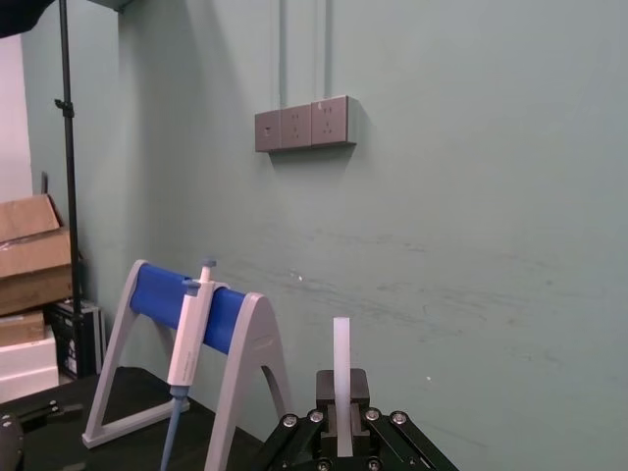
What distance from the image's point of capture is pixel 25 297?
5.135ft

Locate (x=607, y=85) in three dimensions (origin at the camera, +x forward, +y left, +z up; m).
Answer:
(0.507, -0.384, 0.207)

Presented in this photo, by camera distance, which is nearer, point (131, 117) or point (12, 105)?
point (131, 117)

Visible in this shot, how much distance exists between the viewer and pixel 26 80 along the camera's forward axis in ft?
6.91

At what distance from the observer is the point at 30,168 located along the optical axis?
2186 millimetres

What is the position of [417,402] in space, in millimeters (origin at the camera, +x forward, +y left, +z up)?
(716, -186, -300)

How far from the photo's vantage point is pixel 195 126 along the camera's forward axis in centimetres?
110.5

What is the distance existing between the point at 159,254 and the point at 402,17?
1.01 m

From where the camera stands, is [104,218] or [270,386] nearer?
[270,386]

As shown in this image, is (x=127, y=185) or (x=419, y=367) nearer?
(x=419, y=367)

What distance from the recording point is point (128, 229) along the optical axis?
56.07 inches

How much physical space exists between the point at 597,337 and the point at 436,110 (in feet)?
1.38

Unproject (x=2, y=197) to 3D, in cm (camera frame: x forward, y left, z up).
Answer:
(210.7, 173.6, 24.3)

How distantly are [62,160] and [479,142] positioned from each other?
1.98m

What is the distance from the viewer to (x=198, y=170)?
110.9cm

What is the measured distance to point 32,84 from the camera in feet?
6.74

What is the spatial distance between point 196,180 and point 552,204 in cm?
90.2

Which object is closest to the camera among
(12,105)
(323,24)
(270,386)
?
(270,386)

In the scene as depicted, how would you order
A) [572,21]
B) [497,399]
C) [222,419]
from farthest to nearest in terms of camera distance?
[497,399], [572,21], [222,419]

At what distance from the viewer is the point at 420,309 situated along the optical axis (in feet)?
2.30

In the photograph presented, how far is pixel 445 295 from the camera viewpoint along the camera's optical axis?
2.188 feet

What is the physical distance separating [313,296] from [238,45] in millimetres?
650

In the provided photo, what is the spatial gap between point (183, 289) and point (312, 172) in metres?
0.42
